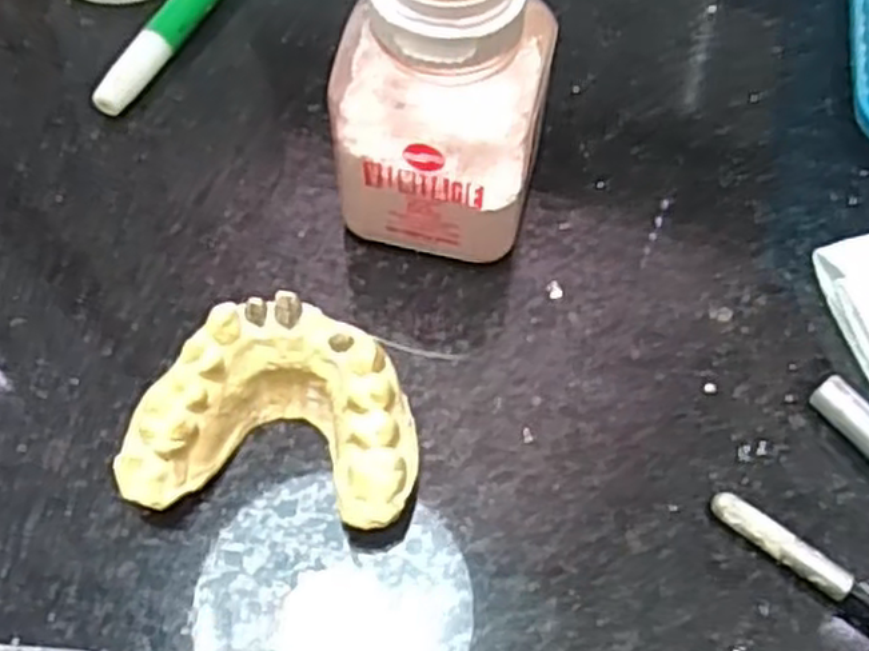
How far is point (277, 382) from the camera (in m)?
0.176
